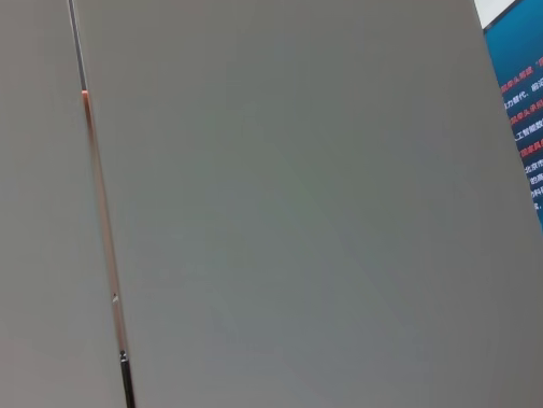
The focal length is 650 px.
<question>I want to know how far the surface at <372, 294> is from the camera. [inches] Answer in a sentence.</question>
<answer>In camera coordinates, the surface at <372, 294> has a depth of 20 in.</answer>
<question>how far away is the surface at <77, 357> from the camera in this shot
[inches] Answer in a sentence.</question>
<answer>From where the picture was taken, the surface at <77, 357> is about 16 in away.</answer>
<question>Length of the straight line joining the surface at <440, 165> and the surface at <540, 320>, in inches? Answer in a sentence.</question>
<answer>The real-world distance between the surface at <440, 165> and the surface at <540, 320> is approximately 6 in.</answer>
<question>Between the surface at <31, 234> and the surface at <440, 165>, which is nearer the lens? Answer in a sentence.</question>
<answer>Checking the surface at <440, 165> against the surface at <31, 234>, the one with less depth is the surface at <31, 234>.</answer>
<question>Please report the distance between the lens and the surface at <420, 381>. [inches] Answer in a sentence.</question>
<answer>The distance between the lens and the surface at <420, 381> is 20 in.</answer>
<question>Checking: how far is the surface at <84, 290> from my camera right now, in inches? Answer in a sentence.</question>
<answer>Looking through the camera, the surface at <84, 290> is about 17 in away.</answer>
